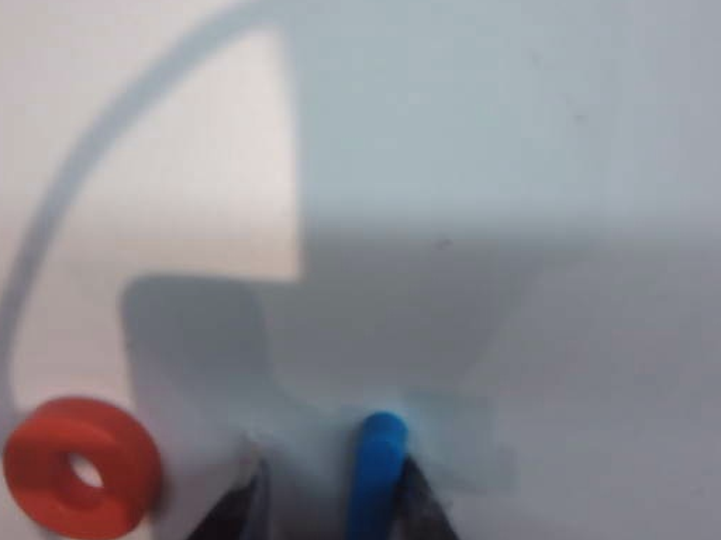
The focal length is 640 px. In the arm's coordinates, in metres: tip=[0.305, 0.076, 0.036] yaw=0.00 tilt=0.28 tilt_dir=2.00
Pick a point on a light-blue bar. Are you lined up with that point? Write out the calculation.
Light-blue bar: pixel (379, 481)
Spot straight below the gripper: (343, 447)
Offset right in the picture ≈ 0.006 m
Offset up in the picture ≈ -0.001 m
Picture right, in the arm's axes = (cos(yaw), sin(yaw)) = (cos(0.00), sin(0.00)) = (1.000, 0.000)
Picture up, in the arm's axes = (-sin(yaw), cos(yaw)) = (0.000, 1.000)
Move = offset right · picture right + offset up · picture up = 0.006 · (1.000, 0.000) + (-0.001) · (0.000, 1.000) = (0.006, -0.001) m
Target = tip + move = (0.305, 0.076) + (0.006, -0.001) = (0.311, 0.075) m
Distance to move = √(0.006² + (-0.001)²) = 0.006 m
Lined up (within 0.02 m)? 0.006 < 0.02, so yes
